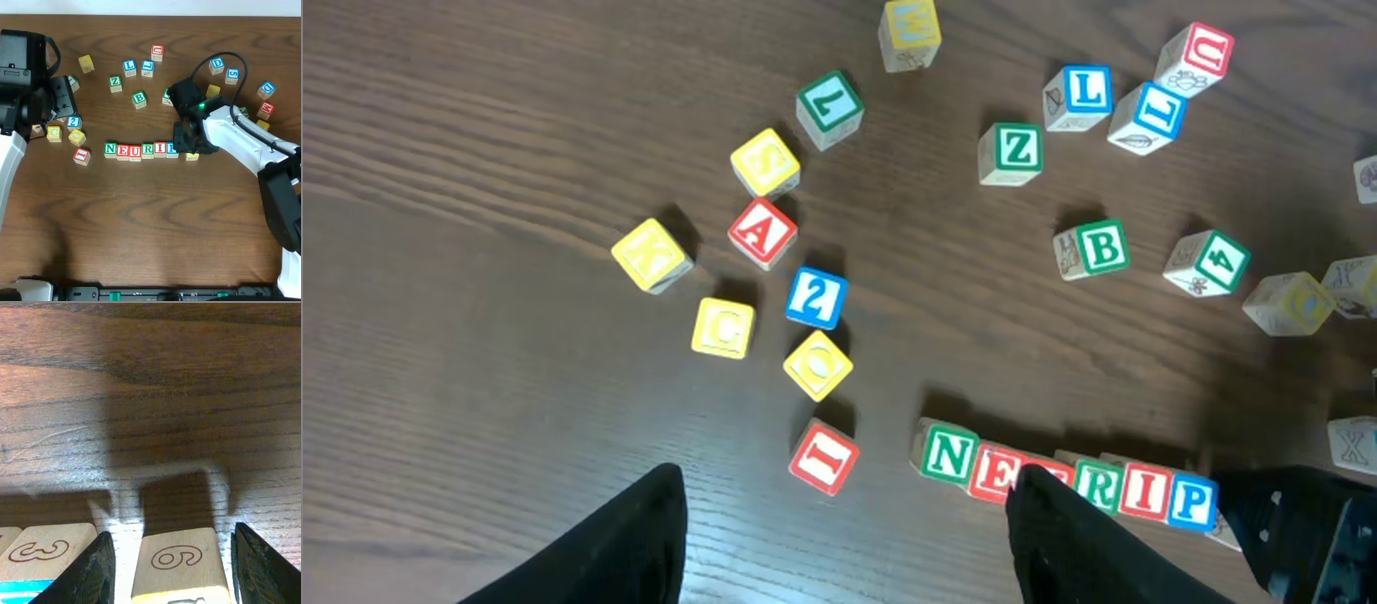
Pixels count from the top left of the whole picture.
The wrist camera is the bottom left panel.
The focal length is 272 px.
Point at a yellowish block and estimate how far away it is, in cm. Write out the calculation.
Pixel: (177, 562)
Opposite edges: (136, 565), (222, 565)
Size in the image = 222 - 136 = 86 px
Physical size ≈ 2.8 cm
Distance = focal length * physical size / size in the image = 272 * 2.8 / 86 = 8.9 cm
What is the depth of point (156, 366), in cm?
9.0
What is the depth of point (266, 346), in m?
0.087
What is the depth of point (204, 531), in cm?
10.3
